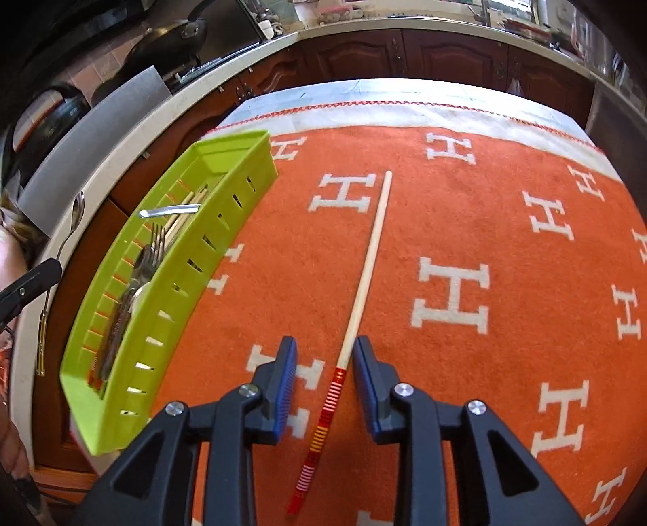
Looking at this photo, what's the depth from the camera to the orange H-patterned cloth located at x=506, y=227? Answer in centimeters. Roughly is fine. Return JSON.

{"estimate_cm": 14}

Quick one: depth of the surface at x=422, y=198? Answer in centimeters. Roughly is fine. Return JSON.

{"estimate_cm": 17}

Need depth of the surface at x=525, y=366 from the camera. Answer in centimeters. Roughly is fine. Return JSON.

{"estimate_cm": 10}

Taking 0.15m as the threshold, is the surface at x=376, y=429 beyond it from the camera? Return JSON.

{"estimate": false}

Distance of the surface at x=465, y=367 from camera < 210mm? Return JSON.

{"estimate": true}

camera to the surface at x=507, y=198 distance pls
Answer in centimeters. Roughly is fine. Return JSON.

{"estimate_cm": 15}

